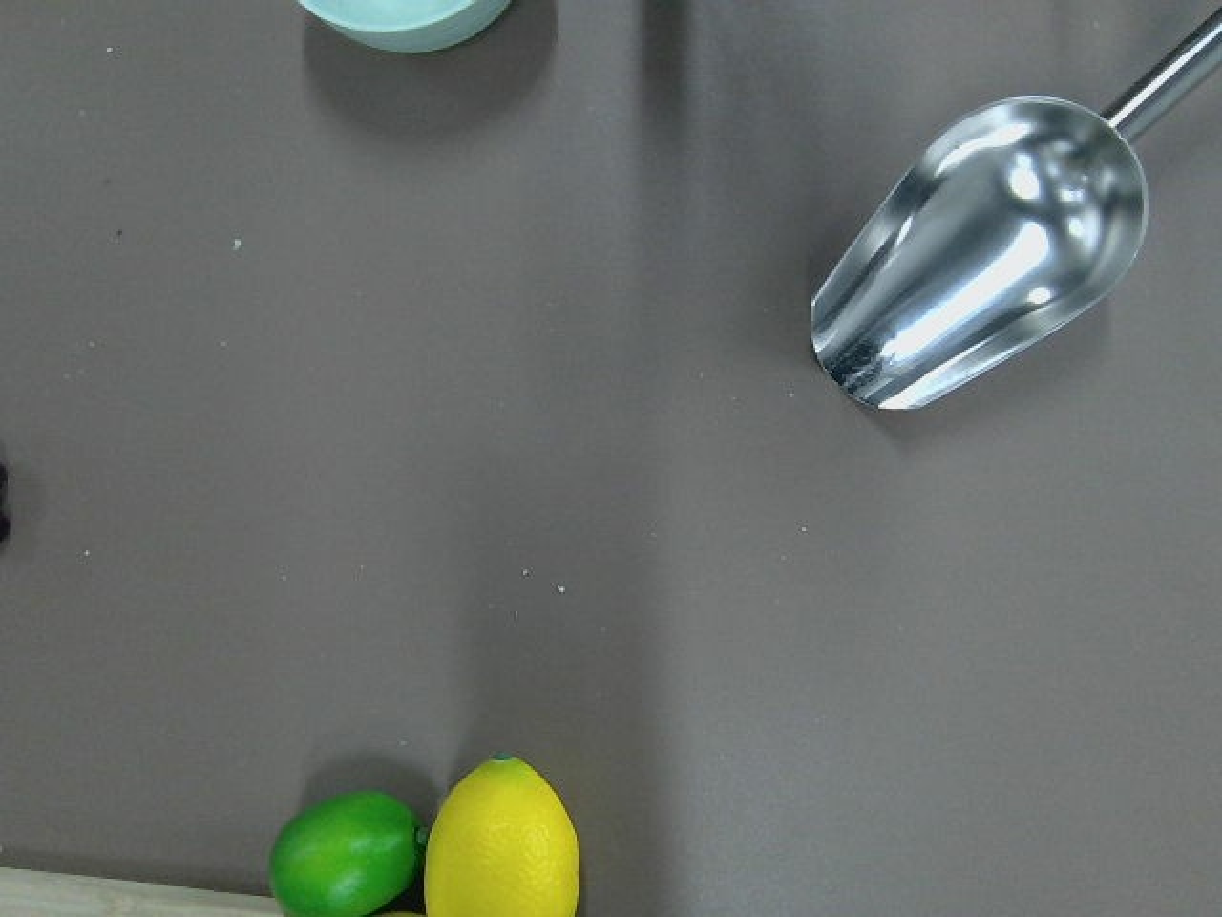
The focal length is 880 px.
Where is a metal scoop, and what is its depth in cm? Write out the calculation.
Position in the image: (984, 258)
Opposite edges: (977, 111), (1089, 307)
Size in the image = sqrt((1089 - 977)**2 + (307 - 111)**2) = 226 px
Actual size ~ 9.7 cm
Distance from the camera = focal length * actual size / size in the image = 880 * 9.7 / 226 = 37.8 cm
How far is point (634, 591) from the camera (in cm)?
42.3
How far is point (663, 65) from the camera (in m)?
0.443
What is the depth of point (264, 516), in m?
0.449
